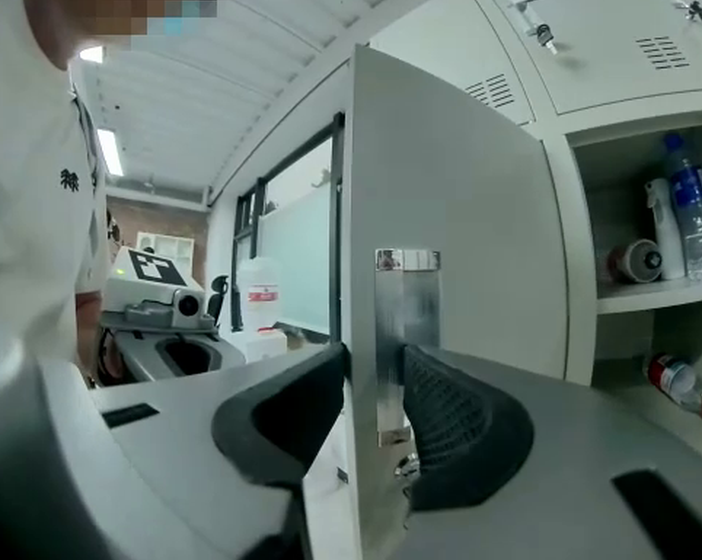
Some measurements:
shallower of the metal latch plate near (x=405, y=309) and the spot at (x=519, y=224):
metal latch plate near (x=405, y=309)
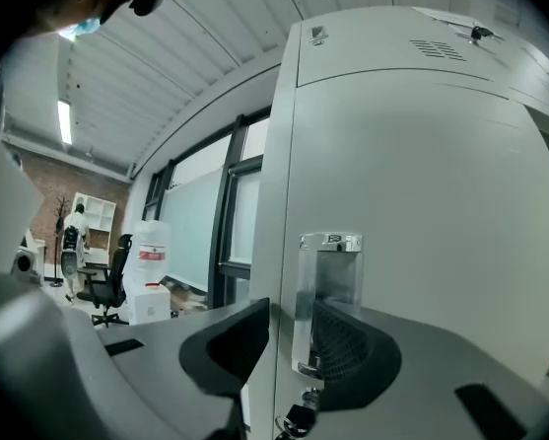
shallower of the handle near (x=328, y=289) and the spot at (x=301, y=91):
handle near (x=328, y=289)
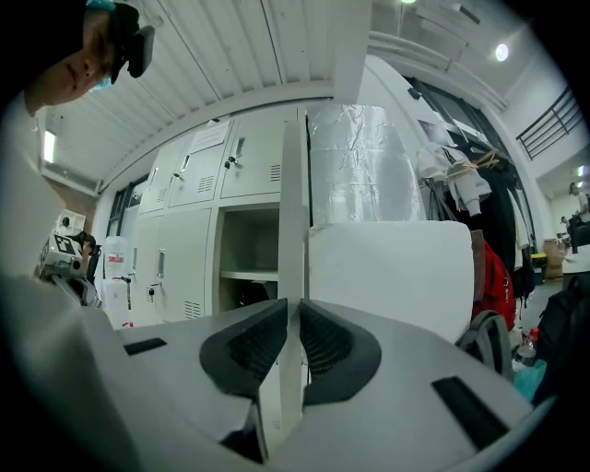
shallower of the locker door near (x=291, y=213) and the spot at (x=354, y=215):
locker door near (x=291, y=213)
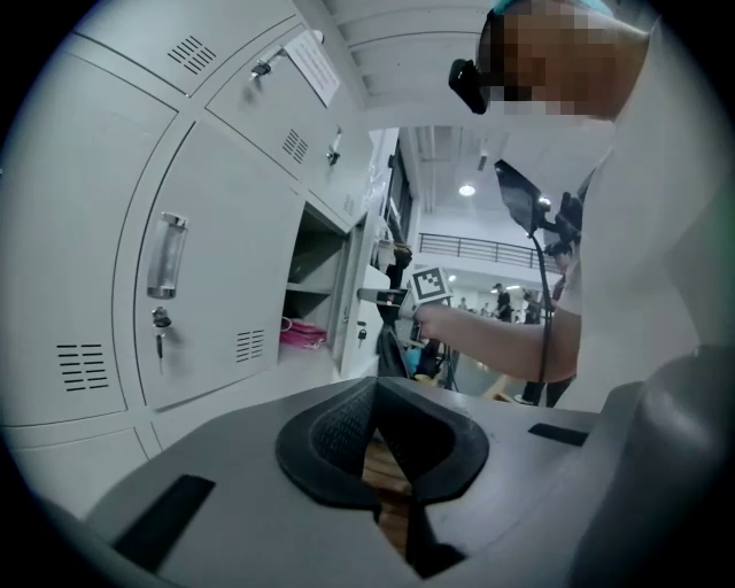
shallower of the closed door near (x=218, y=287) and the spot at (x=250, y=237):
closed door near (x=218, y=287)
